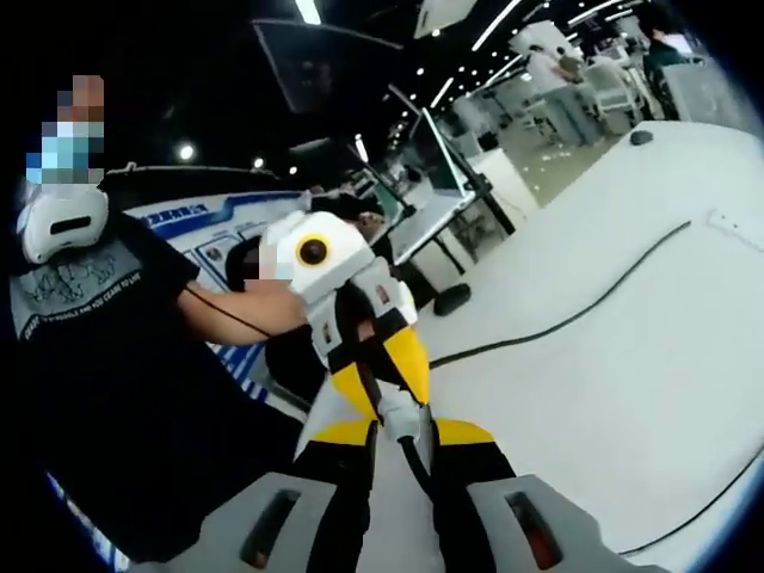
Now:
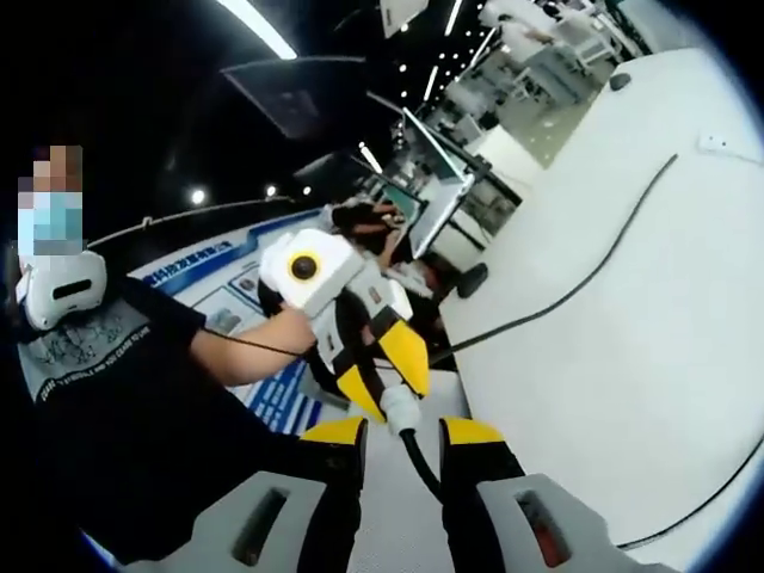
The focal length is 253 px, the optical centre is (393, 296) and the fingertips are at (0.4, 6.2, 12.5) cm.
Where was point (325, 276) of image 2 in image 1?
[332, 264]
